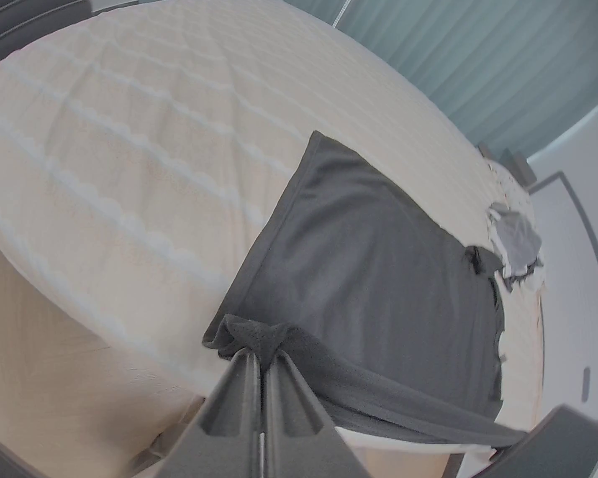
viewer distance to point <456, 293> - 34.7 cm.
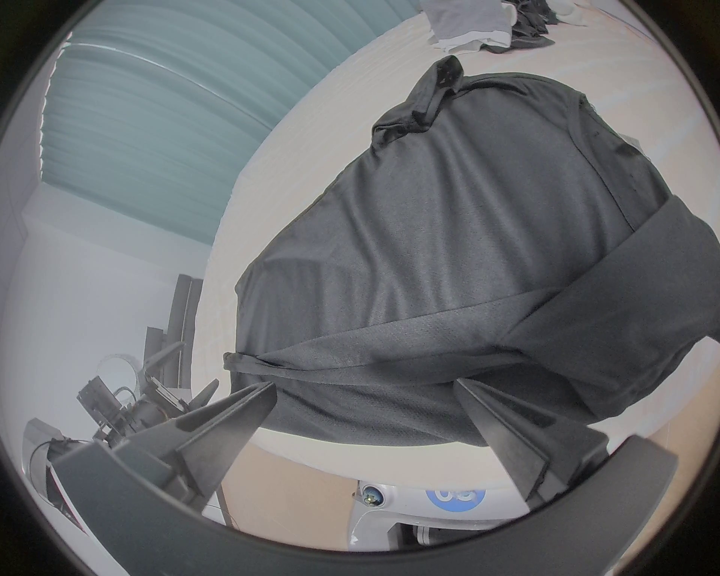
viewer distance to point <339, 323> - 19.4 cm.
